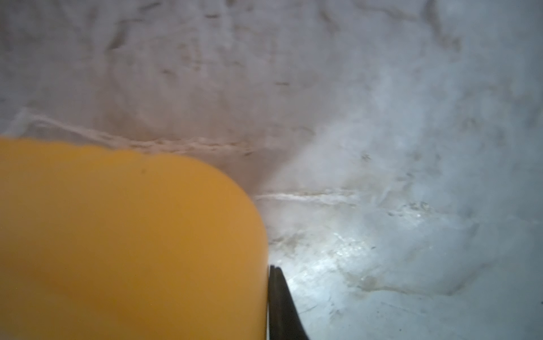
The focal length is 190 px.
Looking through the camera, point x=153, y=45 is about 12.2 cm away.
The z-distance from the camera to point x=440, y=14 is 9.2 cm.
Judging by eye, point x=308, y=46 is 10.6 cm from the camera.
The distance between the lens and point x=283, y=228 is 13.8 cm.
The depth of point x=281, y=246 is 14.2 cm.
Point x=281, y=246 and point x=283, y=228 sit about 1.5 cm from each other.
Measured in 3D, the distance from point x=440, y=14 to point x=461, y=202 is 9.5 cm.
